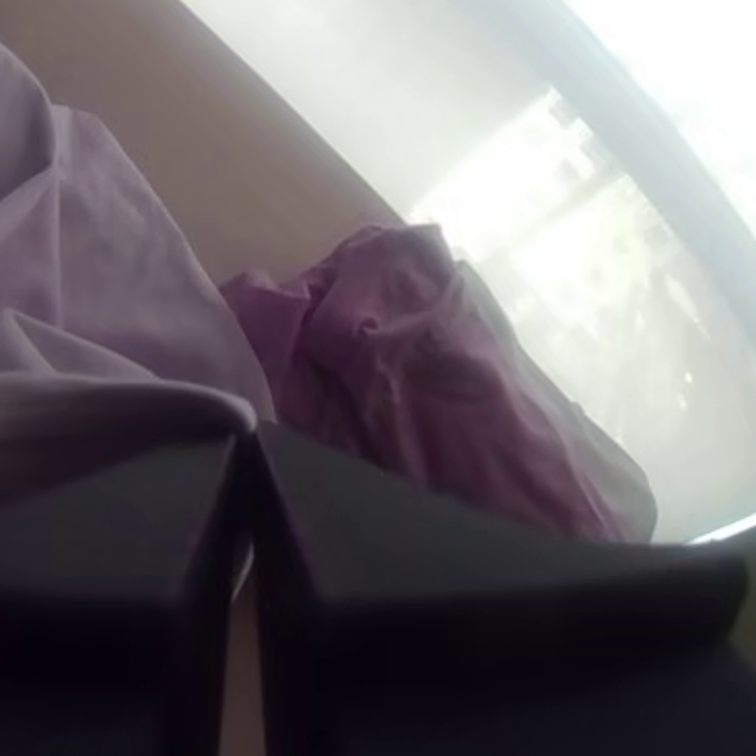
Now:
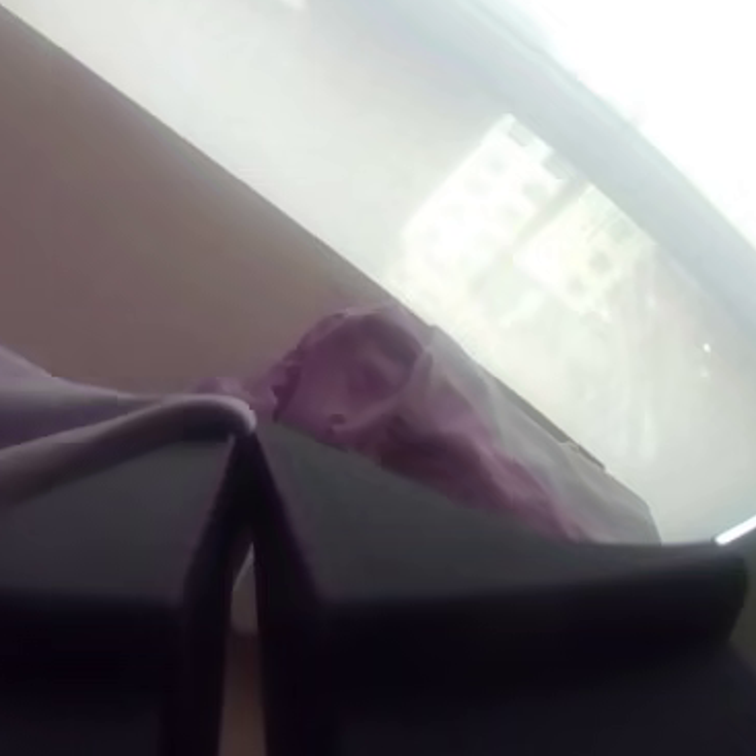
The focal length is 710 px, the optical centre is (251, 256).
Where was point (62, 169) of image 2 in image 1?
[118, 61]
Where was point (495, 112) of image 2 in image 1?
[541, 84]
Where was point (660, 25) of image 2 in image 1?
[712, 23]
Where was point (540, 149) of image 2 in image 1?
[580, 131]
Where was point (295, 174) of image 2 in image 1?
[336, 115]
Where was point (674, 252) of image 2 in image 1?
[696, 247]
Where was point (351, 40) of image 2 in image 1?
out of view
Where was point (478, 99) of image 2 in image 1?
[527, 67]
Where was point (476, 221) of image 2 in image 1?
[508, 187]
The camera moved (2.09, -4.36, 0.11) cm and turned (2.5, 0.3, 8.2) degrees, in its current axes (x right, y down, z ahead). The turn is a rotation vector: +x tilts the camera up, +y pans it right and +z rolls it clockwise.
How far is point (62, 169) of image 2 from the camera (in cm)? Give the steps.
Same point in image 1: (118, 61)
Lens distortion: too large to triangulate
Depth ≈ 52.7 cm
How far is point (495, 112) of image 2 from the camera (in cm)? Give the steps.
Same point in image 1: (541, 84)
Lens distortion: too large to triangulate
Depth ≈ 67.5 cm
